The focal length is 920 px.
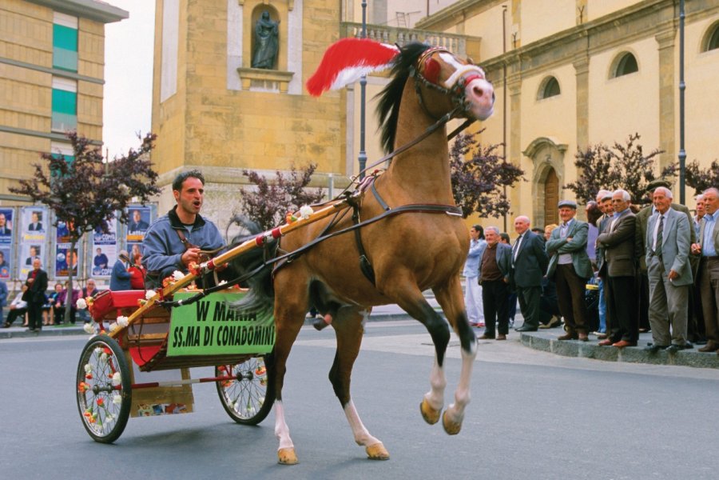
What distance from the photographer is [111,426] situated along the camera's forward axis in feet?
23.7

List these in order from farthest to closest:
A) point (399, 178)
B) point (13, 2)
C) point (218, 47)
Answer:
point (13, 2), point (218, 47), point (399, 178)

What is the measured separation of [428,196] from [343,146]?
105 feet

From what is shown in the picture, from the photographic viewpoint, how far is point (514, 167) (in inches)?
1423

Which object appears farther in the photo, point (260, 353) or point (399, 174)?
point (260, 353)

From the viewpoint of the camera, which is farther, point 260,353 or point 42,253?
point 42,253

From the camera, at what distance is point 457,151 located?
34.1m

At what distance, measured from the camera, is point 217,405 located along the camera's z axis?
30.0 feet

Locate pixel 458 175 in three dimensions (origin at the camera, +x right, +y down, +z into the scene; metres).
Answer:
(3.61, -2.34, 33.44)

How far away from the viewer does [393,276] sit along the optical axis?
581 cm

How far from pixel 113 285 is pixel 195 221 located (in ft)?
26.2

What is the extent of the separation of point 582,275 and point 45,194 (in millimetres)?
16747

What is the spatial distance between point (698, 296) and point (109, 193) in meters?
17.1

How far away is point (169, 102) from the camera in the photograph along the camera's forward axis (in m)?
36.1

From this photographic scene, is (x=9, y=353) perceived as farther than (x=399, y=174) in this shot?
Yes

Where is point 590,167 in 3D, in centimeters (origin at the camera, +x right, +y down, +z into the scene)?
(771, -241, 3070)

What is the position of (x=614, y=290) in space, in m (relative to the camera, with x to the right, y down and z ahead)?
(3.66, 0.72, 13.21)

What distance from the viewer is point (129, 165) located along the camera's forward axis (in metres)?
27.2

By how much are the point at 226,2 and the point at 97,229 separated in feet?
40.4

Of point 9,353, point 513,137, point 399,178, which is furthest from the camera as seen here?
point 513,137

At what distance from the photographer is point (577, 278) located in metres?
14.8

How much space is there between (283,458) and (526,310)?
1203 centimetres

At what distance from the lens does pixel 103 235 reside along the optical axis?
27.4m
